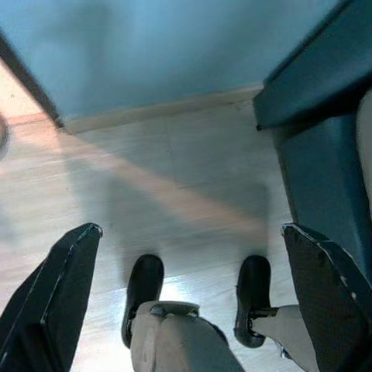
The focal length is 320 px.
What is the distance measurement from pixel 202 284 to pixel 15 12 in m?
0.59

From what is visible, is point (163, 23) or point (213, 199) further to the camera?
point (213, 199)

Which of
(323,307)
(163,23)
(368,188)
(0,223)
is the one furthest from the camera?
(0,223)

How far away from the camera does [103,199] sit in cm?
66.7

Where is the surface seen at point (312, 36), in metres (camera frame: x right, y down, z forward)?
(0.199, -0.235, 0.504)

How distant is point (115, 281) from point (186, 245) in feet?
0.55

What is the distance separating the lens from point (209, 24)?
389mm

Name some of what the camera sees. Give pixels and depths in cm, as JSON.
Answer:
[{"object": "wooden floor", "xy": [175, 186], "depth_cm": 69.3}]

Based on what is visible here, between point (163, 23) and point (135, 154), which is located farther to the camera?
point (135, 154)

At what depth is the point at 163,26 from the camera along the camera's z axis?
36.7 cm

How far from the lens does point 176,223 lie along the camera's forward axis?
2.226 ft

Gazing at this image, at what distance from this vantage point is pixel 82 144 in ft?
2.18

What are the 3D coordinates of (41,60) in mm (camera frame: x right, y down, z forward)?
(-170, -149, 362)

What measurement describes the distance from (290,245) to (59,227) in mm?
622

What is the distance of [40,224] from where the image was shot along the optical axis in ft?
2.11

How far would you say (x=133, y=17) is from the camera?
1.095 ft

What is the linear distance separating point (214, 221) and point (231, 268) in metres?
0.11

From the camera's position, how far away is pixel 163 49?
1.380 feet
